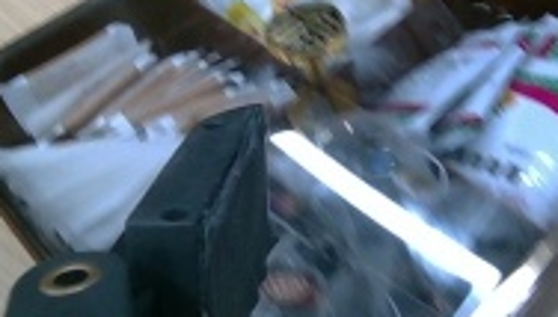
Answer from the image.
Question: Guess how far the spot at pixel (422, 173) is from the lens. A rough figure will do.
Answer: 0.24 m

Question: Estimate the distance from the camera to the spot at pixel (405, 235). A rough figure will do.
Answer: 0.22 m

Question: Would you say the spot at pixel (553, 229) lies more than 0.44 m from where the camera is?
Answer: no

